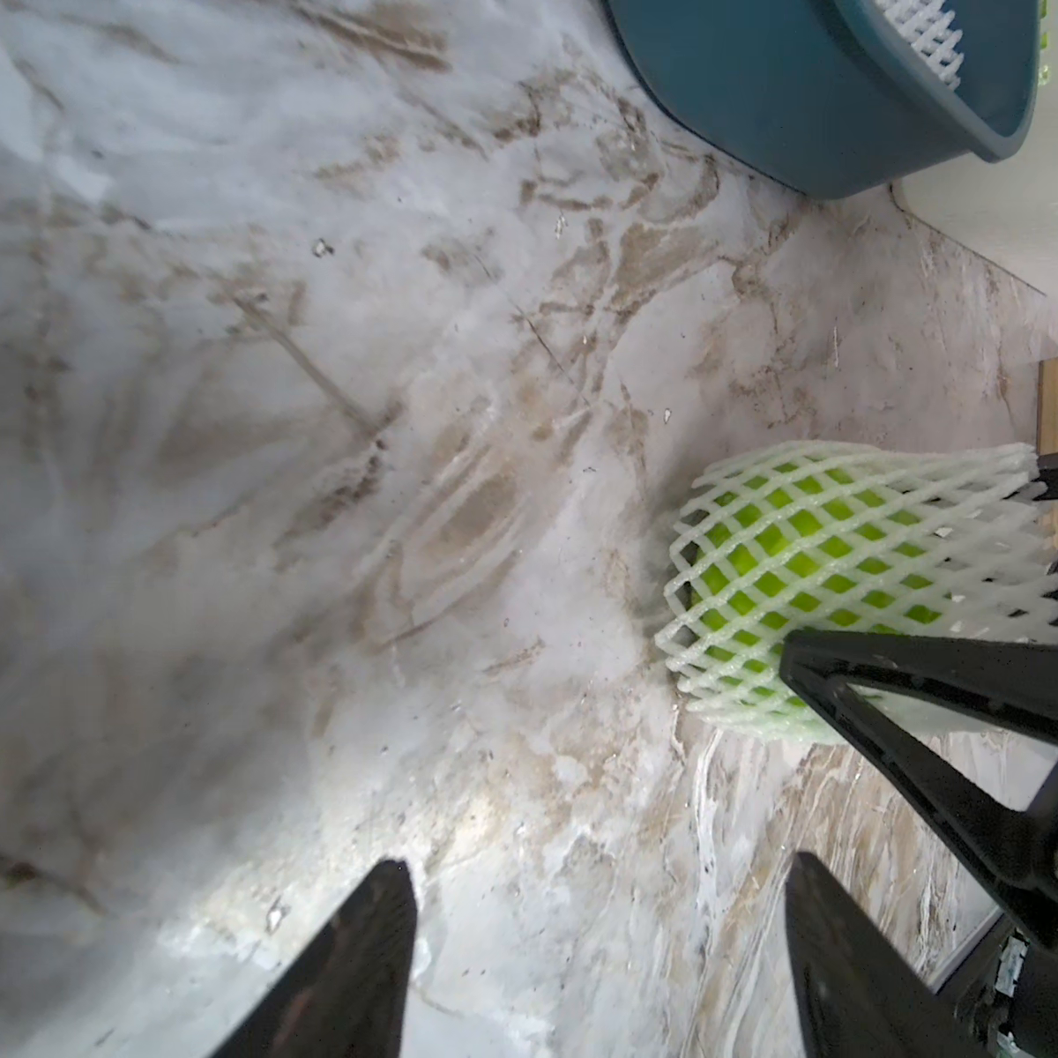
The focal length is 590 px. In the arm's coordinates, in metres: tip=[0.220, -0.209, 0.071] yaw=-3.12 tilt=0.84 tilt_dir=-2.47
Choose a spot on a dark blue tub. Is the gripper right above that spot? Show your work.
Dark blue tub: at (821, 110)
Spot straight below the gripper: (439, 783)
Gap right in the picture ~ 0.093 m
Gap up in the picture ~ 0.164 m
Picture right, in the arm's axes = (cos(yaw), sin(yaw)) = (cos(-3.12), sin(-3.12)) = (-1.000, -0.022)
Picture up, in the arm's axes = (-sin(yaw), cos(yaw)) = (0.022, -1.000)
Move = gap right * picture right + gap up * picture up = 0.093 * (-1.000, -0.022) + 0.164 * (0.022, -1.000) = (-0.089, -0.166) m
Goal = tip + move = (0.220, -0.209) + (-0.089, -0.166) = (0.131, -0.375) m
Distance to move = sqrt((-0.089)**2 + (-0.166)**2) = 0.188 m
Lined up (within 0.02 m)? 0.188 >= 0.02, so no
